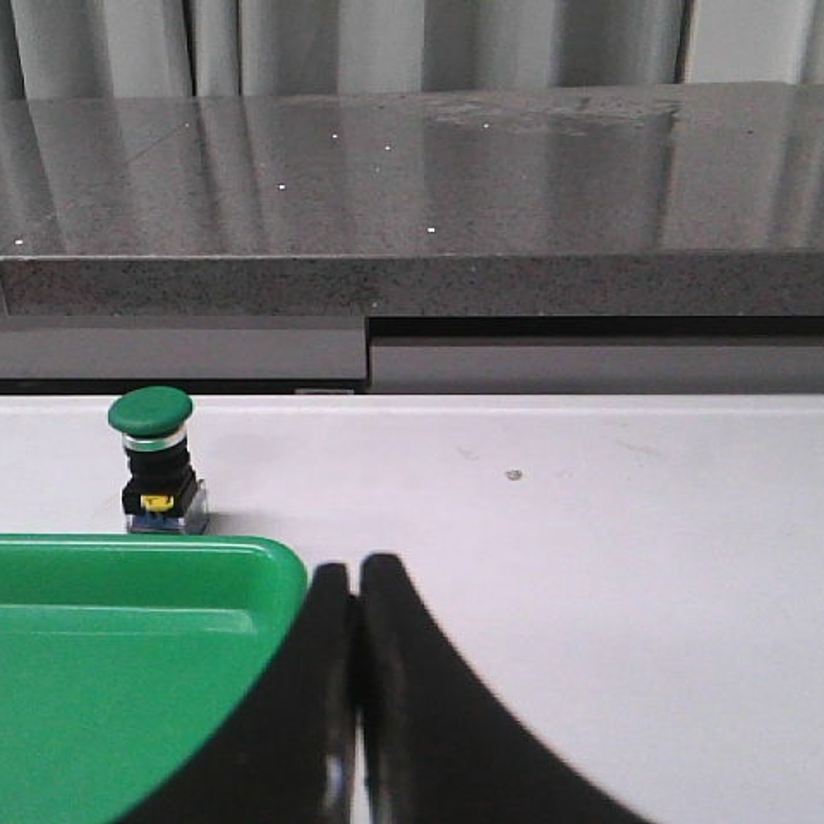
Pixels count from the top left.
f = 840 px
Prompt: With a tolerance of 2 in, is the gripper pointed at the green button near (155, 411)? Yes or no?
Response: no

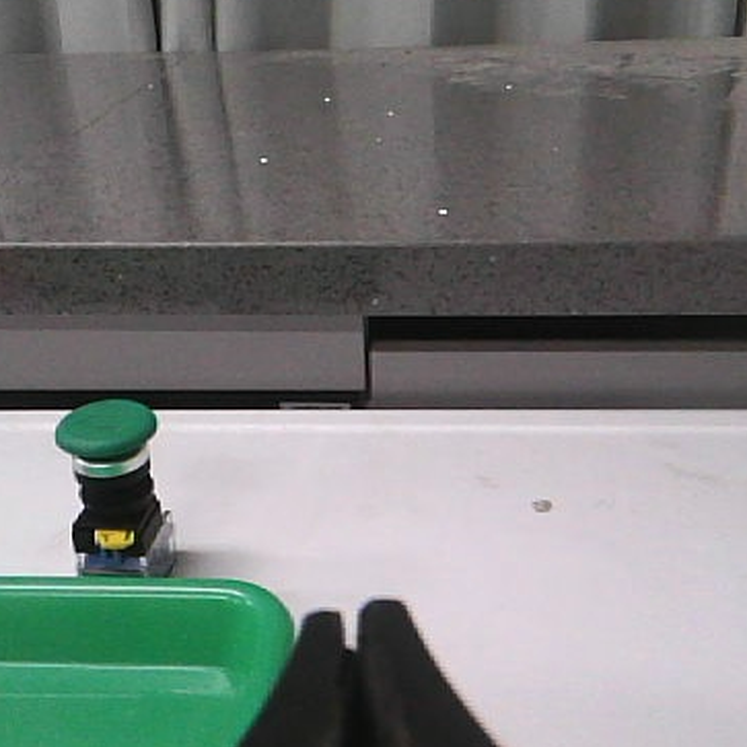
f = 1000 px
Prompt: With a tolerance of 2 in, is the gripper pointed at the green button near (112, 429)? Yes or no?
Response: no

